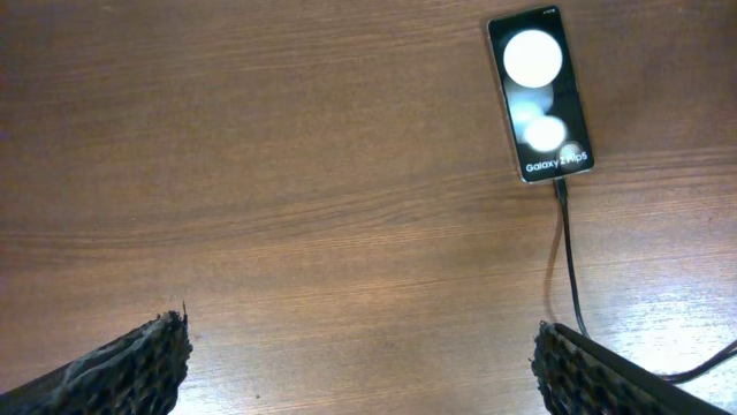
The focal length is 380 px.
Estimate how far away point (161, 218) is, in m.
0.389
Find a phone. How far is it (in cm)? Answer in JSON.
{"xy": [525, 34], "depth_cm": 36.9}
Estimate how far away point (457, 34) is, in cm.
37.7
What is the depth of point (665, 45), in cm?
36.6
